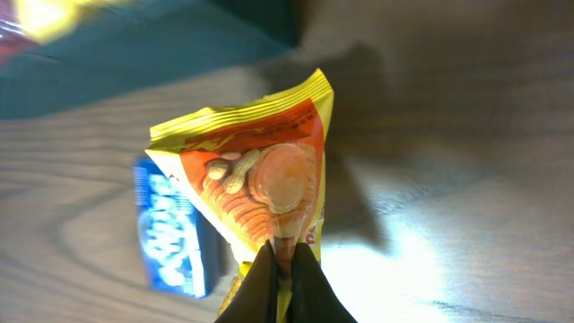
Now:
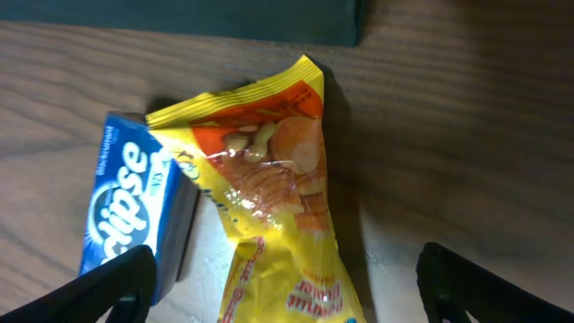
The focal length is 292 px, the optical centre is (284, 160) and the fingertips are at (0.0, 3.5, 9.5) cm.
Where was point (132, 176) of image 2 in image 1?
[161, 199]
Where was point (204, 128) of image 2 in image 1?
[190, 152]
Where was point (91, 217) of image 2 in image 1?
[141, 238]
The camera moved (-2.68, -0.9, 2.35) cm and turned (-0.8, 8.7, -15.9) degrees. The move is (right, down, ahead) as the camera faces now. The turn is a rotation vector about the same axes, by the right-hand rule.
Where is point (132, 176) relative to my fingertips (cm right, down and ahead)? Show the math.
In image 1: (161, 199)
Lens distortion: small
Corrected for the turn = (161, 199) rotated by (0.8, -8.7, 15.9) degrees = (99, 153)
Parallax in x = 99 − 132 = -33 px
Pixels from centre = 99 − 284 = -185 px
Depth = (focal length × move right − pixels from centre × move ahead) / parallax = (292 × (-2.68) − (-185) × 2.35) / (-33) = (-782.56 − (-434.75)) / (-33) = -347.81 / (-33) = 10.5 cm
Right of the camera = (x − centre x) × depth / focal length = (132 − 284) × 10.5 / 292 = -5.5 cm
Down from the camera = (y − centre y) × depth / focal length = (176 − 160) × 10.5 / 292 = 0.6 cm
Offset = (right, down, depth) − fingertips = (-5.5, 0.6, 10.5) − (0.0, 3.5, 9.5) = (-5.5, -2.9, 1.0) cm
Between the fingers? no
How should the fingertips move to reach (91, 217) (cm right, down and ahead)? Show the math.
In image 1: (141, 238)
Lens distortion: small
Corrected for the turn = (141, 238) rotated by (0.8, -8.7, 15.9) degrees = (64, 189)
Parallax in y = 189 − 217 = -28 px
Pixels from centre = 189 − 160 = 29 px
Depth = (focal length × move down − pixels from centre × move ahead) / parallax = (292 × (-0.9) − 29 × 2.35) / (-28) = (-262.8 − 68.15) / (-28) = -330.95 / (-28) = 11.8 cm
Right of the camera = (x − centre x) × depth / focal length = (91 − 284) × 11.8 / 292 = -7.8 cm
Down from the camera = (y − centre y) × depth / focal length = (217 − 160) × 11.8 / 292 = 2.3 cm
Offset = (right, down, depth) − fingertips = (-7.8, 2.3, 11.8) − (0.0, 3.5, 9.5) = (-7.8, -1.2, 2.3) cm
Between the fingers? no
